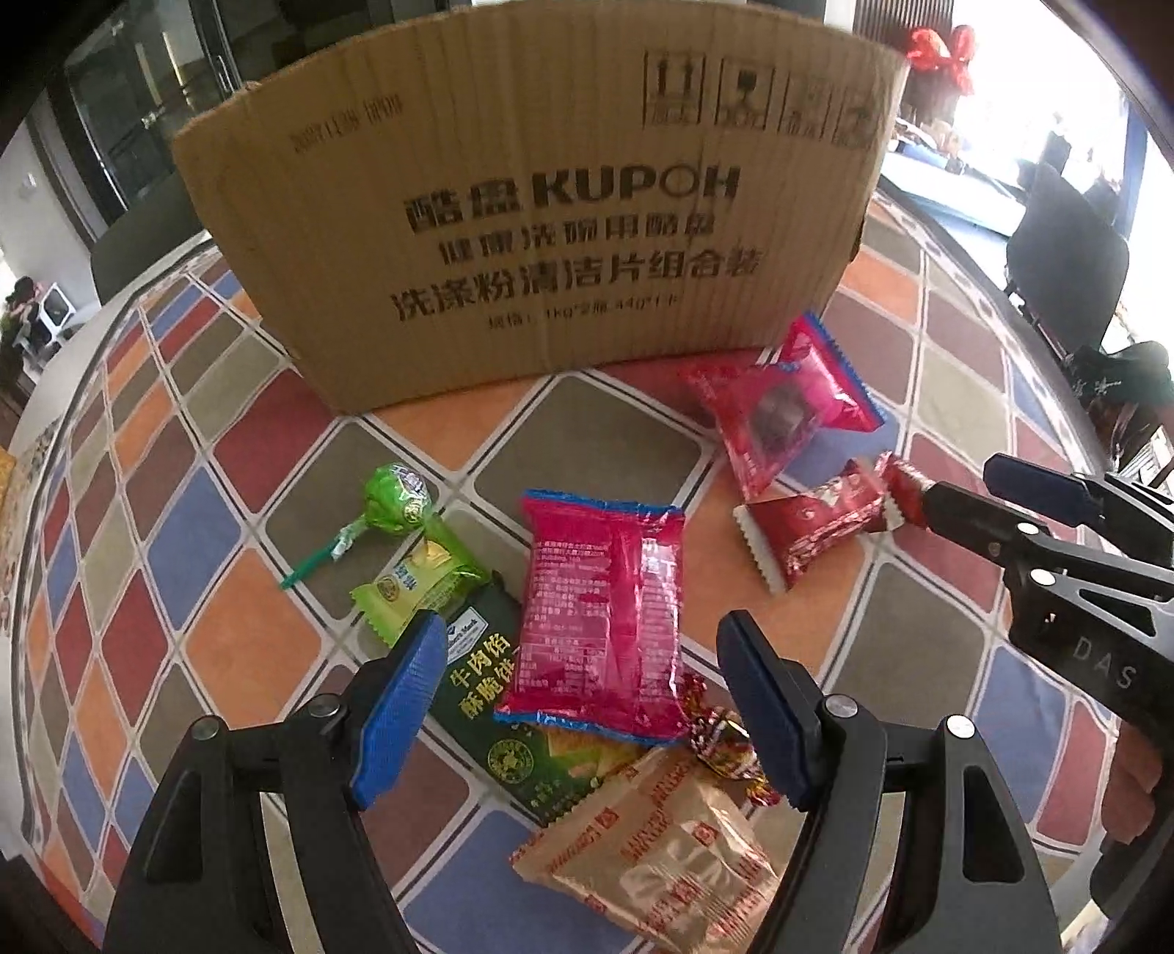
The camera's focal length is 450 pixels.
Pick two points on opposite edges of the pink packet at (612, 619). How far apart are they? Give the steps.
True size ≈ 4.4 cm
Opposite edges: (524, 607), (678, 628)
Size in the image = √((678 - 524)² + (628 - 607)²) = 155 px
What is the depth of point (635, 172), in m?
0.105
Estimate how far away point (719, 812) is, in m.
0.095
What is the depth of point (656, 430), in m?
0.173
